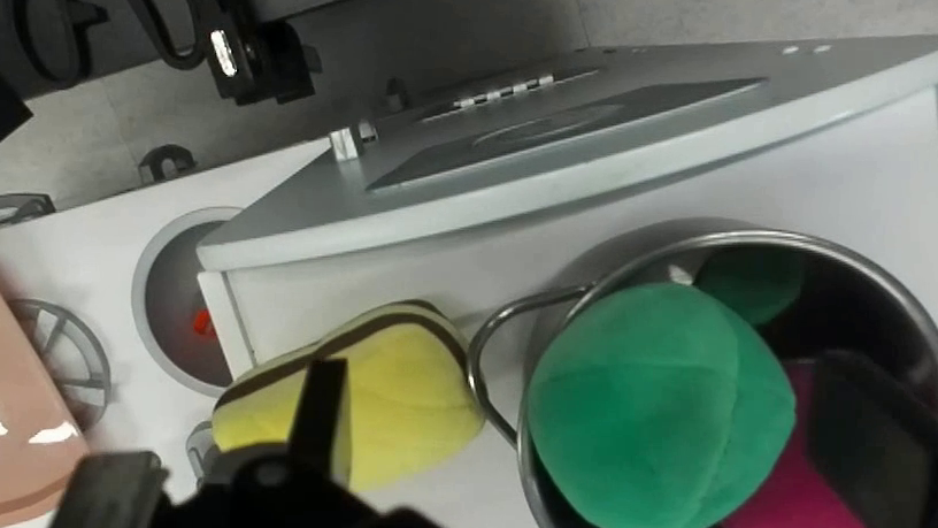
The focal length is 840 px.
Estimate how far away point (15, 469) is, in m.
0.703
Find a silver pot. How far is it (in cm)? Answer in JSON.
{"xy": [782, 236], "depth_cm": 22.1}
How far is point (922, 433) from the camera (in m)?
0.129
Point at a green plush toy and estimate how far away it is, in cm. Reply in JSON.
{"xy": [660, 410], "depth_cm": 19.3}
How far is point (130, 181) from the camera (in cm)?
110.7
